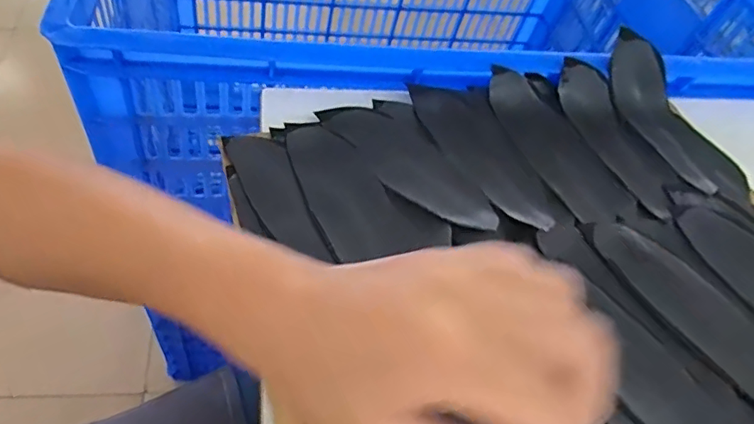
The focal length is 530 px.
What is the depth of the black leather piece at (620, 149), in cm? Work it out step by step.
Endpoints: (567, 61), (665, 219)
Real span ~ 13.1 cm
Span in the image = sqrt((665 - 567)**2 + (219 - 61)**2) = 186 px
Depth = focal length * real span / span in the image = 530 * 13.1 / 186 = 37.3 cm
